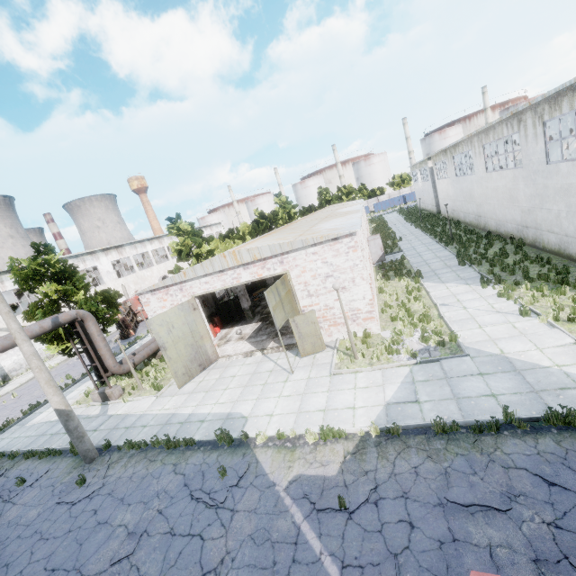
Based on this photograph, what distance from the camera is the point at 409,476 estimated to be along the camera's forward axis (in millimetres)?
6766

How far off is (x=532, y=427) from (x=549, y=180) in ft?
46.5

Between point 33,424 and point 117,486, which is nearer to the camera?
point 117,486

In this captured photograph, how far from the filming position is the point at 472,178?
25.3 m

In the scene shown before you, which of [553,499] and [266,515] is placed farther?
[266,515]

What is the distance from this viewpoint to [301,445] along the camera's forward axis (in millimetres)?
8656

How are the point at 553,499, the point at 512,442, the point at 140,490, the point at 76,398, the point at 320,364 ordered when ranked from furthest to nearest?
the point at 76,398 > the point at 320,364 > the point at 140,490 > the point at 512,442 > the point at 553,499

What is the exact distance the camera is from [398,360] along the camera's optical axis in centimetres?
1120

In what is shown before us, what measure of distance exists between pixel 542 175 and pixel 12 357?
43.7 meters

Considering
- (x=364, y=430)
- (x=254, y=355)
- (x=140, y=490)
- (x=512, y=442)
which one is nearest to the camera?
(x=512, y=442)

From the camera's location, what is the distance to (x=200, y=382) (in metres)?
14.7

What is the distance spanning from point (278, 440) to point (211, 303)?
14789mm

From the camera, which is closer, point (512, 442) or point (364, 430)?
point (512, 442)

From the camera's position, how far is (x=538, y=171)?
15.6 m

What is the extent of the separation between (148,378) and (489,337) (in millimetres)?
17543

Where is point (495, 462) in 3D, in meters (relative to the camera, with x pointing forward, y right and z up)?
(6.47, 4.66, -3.91)

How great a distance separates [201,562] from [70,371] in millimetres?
23865

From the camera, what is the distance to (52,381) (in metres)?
10.5

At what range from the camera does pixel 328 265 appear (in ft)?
43.8

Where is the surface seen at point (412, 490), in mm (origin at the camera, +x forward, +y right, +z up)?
(6438, 2786, -4536)

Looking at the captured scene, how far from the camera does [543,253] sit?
55.0 ft

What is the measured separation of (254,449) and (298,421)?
5.42 feet

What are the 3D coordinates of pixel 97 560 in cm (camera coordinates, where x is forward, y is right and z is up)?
(720, -476, -681)
